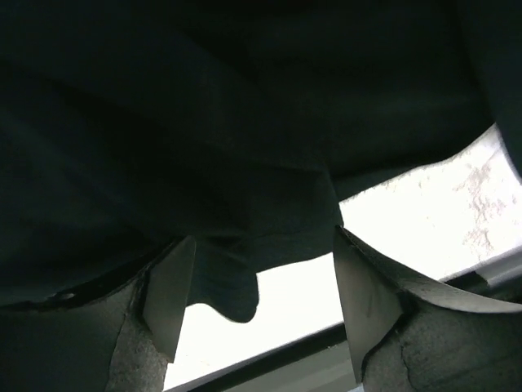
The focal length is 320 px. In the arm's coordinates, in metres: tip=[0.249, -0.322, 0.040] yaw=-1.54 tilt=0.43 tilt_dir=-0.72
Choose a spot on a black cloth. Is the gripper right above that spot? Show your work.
Black cloth: pixel (222, 122)
Where the gripper would land: (252, 216)
Error right in the image ≈ -0.010 m
Error up in the image ≈ 0.049 m
Image right, in the arm's axes = (cos(yaw), sin(yaw)) = (cos(-1.54), sin(-1.54)) = (0.031, -1.000)
Image up, in the arm's axes = (-sin(yaw), cos(yaw)) = (1.000, 0.031)
Move = error right · image right + error up · image up = -0.010 · (0.031, -1.000) + 0.049 · (1.000, 0.031) = (0.049, 0.012) m
Target = tip + move = (0.249, -0.322) + (0.049, 0.012) = (0.298, -0.310) m
Distance to move = √(0.049² + 0.012²) = 0.050 m
Lined up (within 0.02 m)? 0.050 ≥ 0.02, so no
